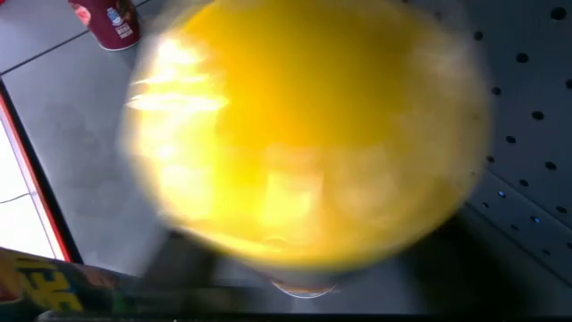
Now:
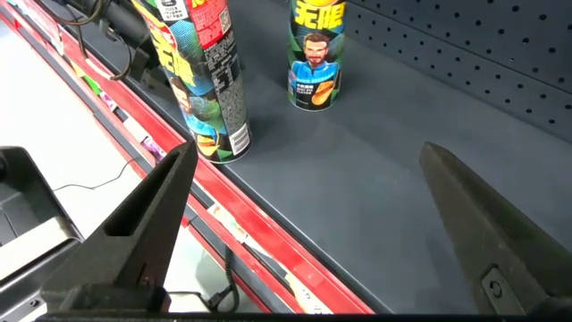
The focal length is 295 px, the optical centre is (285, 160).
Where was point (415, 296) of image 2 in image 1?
out of view
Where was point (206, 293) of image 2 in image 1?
out of view
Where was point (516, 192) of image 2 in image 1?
out of view
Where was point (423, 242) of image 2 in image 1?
out of view
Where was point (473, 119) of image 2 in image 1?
out of view
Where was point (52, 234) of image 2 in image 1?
out of view
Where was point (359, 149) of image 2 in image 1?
out of view
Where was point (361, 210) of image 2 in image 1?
out of view
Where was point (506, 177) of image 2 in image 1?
out of view
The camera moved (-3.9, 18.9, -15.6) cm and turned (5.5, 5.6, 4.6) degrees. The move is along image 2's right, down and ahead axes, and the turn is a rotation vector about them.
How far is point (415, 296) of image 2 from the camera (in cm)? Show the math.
Match in image 1: out of view, so can't triangulate
Estimated depth ~ 24.0 cm
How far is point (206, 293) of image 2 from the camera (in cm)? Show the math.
Match in image 1: out of view, so can't triangulate
Estimated depth ~ 108.6 cm
